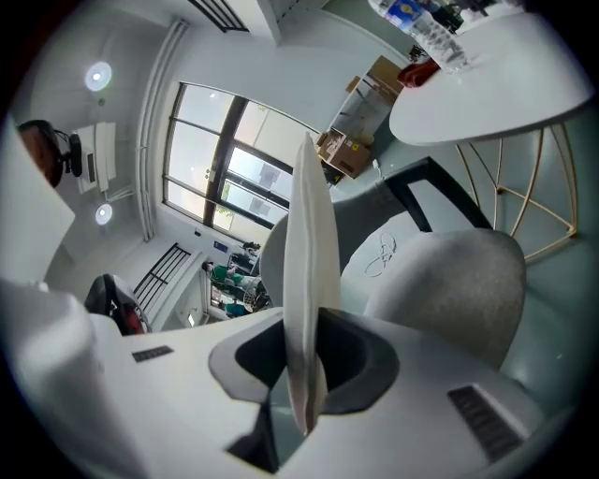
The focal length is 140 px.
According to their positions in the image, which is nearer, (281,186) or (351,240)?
(351,240)

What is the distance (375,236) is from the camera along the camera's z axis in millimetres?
1076

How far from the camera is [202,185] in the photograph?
2.96 meters

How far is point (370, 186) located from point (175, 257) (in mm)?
5098

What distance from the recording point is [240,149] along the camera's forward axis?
8.418ft

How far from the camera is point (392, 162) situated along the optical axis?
1.22 m

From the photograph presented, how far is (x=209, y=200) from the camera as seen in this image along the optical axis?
10.116ft

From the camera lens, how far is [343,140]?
1.65m

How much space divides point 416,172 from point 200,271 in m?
5.51

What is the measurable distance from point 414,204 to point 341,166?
6.139 ft

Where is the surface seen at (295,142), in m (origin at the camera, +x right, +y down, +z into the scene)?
(-0.172, -1.932, 2.503)

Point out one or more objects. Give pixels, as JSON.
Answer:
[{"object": "cushion", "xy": [310, 235]}, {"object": "chair", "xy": [448, 282]}]

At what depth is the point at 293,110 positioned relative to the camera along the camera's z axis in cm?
191.8

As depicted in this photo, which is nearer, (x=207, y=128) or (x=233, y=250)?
(x=207, y=128)

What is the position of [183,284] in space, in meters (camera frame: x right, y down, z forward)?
(-3.141, 1.199, 2.954)

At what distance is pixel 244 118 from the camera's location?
7.266ft

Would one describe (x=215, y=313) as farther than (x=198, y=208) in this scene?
Yes

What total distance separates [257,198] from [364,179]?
94.94 inches
